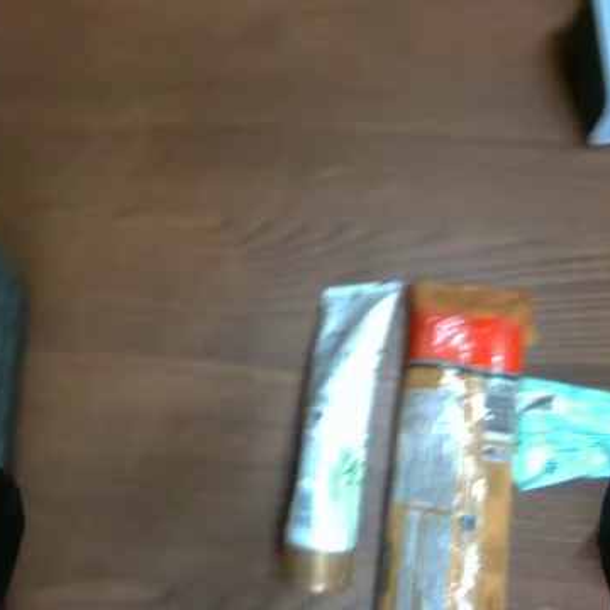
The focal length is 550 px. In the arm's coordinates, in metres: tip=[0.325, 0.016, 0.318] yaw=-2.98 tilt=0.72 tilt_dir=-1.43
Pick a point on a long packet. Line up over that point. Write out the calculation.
Long packet: pixel (449, 509)
Where the gripper would land: (292, 467)
Gap right in the image ≈ 0.107 m
Gap up in the image ≈ -0.026 m
Image right, in the arm's axes = (cos(yaw), sin(yaw)) = (cos(-2.98), sin(-2.98)) = (-0.987, -0.161)
Image up, in the arm's axes = (-sin(yaw), cos(yaw)) = (0.161, -0.987)
Move = gap right · image right + gap up · image up = 0.107 · (-0.987, -0.161) + (-0.026) · (0.161, -0.987) = (-0.110, 0.008) m
Target = tip + move = (0.325, 0.016) + (-0.110, 0.008) = (0.215, 0.024) m
Distance to move = √((-0.110)² + 0.008²) = 0.110 m
Lined up before moving (within 0.02 m)? 0.110 ≥ 0.02, so no
